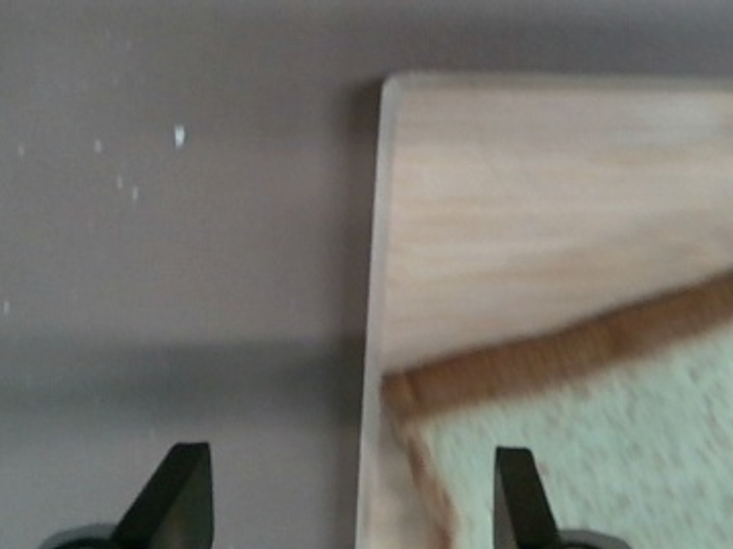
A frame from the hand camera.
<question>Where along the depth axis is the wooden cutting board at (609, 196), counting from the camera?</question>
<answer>19.4 cm</answer>
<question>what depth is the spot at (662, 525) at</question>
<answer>22.8 cm</answer>
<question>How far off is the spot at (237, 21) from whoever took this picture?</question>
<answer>17.4 cm</answer>
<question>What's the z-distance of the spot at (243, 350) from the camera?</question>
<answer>21.2 cm</answer>
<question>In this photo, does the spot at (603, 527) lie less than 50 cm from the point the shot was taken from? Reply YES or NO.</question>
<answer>YES</answer>
